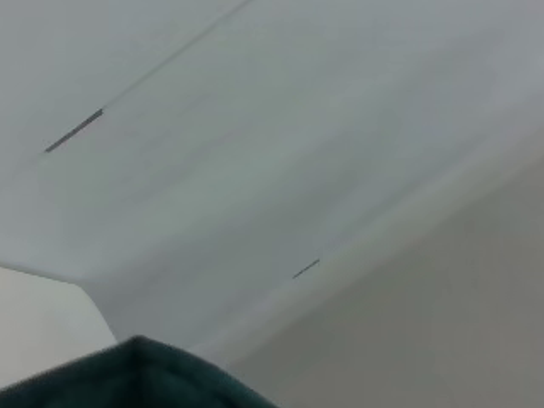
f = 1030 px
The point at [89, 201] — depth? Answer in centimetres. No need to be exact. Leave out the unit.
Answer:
73
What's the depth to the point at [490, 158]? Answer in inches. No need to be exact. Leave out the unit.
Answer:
55
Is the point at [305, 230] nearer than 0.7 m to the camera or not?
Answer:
No
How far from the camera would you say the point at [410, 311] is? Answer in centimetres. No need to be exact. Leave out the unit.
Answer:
165
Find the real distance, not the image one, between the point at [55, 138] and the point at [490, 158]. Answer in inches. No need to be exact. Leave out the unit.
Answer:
35
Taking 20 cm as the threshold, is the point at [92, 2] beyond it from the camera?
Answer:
Yes
